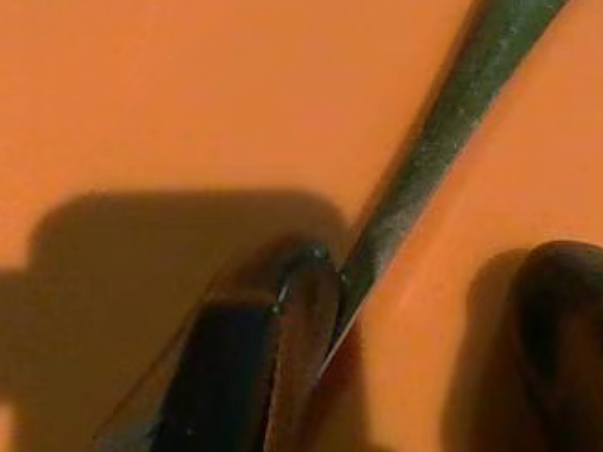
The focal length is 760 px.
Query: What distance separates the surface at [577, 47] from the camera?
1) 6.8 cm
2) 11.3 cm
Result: 2)
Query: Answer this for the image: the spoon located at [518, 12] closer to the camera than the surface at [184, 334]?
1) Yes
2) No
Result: 2)
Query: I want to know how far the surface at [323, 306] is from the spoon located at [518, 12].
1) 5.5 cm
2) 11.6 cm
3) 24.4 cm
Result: 1)
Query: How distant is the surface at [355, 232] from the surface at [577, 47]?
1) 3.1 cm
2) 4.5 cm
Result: 2)
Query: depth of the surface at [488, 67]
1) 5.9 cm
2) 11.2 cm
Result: 2)
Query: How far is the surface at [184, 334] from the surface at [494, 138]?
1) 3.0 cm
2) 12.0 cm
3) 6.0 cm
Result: 3)
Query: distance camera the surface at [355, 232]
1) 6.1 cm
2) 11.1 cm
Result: 2)
